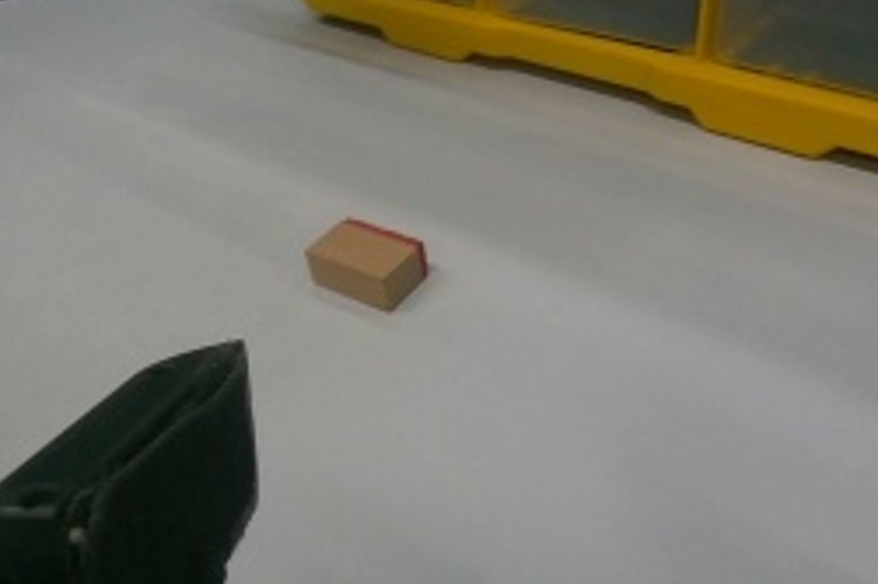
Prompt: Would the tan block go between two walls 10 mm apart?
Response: no

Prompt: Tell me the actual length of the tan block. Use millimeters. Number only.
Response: 41

